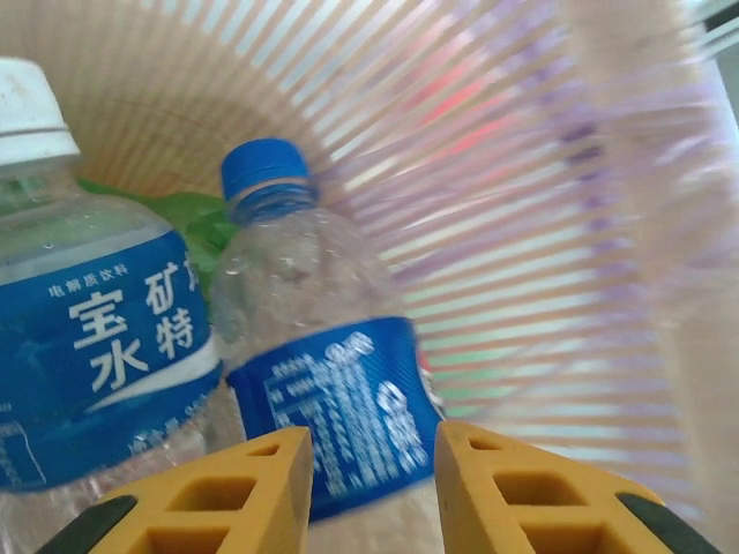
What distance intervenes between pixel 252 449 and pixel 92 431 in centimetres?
5.0

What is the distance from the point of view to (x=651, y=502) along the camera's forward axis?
6.1 cm

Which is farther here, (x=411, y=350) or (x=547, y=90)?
(x=411, y=350)

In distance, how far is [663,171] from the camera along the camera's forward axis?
0.312 ft

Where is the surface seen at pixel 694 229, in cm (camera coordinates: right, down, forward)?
(6.9, -1.0, 9.4)

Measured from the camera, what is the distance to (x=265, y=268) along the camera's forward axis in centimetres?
13.5

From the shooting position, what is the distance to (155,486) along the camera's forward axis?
6.4cm

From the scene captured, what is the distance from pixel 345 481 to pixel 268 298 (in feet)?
0.176

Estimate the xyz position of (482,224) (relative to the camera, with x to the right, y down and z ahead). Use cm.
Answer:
(3.2, -1.4, 12.5)

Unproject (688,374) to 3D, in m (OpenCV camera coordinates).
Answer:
(0.070, 0.021, 0.098)

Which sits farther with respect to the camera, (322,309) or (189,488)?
(322,309)

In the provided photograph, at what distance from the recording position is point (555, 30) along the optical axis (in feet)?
0.321

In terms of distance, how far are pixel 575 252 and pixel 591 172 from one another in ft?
0.063

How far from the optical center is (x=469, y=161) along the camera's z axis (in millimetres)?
123

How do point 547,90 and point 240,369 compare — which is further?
point 240,369

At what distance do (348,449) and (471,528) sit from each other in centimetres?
5.2

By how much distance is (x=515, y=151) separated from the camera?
0.370 feet

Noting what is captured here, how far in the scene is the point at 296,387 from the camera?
0.377 feet

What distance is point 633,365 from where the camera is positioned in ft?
0.344

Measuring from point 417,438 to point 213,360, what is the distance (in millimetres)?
59

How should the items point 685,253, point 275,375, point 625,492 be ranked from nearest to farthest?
point 625,492, point 685,253, point 275,375

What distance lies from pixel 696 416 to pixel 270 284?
0.357 feet

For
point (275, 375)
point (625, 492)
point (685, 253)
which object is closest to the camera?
point (625, 492)
